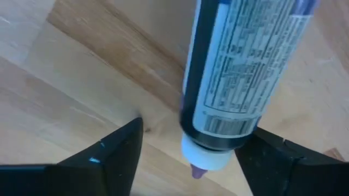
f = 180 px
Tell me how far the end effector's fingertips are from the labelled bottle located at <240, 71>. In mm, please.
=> 61 mm, roughly.
